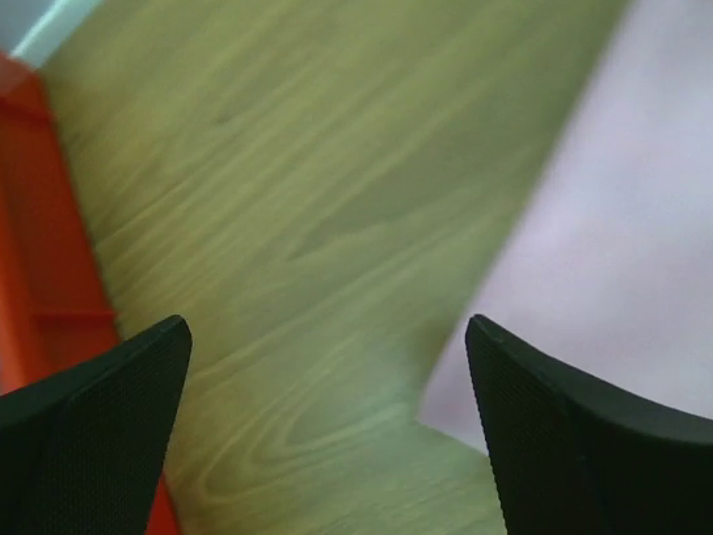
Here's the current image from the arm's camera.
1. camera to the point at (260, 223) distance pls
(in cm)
Approx. 26.6 cm
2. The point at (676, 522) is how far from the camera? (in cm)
Approx. 5.8 cm
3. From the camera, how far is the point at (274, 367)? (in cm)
Approx. 25.4 cm
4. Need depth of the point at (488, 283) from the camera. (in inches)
Approx. 8.0 in
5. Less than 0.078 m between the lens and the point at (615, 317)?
No
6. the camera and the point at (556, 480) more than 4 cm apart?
Yes
